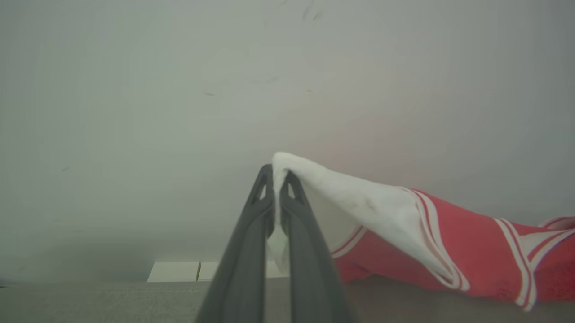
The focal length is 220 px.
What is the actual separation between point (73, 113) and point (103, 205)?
5.81 inches

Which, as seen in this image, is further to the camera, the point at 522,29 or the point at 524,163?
the point at 524,163

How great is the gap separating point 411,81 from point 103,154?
17.01 inches

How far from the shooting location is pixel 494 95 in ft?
0.967

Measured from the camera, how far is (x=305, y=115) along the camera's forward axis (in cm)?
29.4

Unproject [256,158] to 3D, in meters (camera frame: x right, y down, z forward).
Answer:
(-0.043, 0.005, 0.323)

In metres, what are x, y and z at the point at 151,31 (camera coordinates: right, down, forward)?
(-0.146, -0.135, 0.236)

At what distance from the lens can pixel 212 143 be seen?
0.309 meters

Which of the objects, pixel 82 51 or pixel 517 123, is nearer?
pixel 82 51

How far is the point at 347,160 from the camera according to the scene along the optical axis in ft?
1.097

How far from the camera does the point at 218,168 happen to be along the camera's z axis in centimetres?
32.9

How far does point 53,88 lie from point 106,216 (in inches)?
7.87

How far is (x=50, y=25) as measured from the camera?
22.5 centimetres

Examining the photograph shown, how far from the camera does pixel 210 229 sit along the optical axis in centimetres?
37.8

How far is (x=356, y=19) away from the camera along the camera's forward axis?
241 millimetres

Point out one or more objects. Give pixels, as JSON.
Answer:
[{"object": "garment", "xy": [453, 242]}]

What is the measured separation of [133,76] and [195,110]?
0.255 feet

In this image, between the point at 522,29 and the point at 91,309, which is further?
the point at 522,29
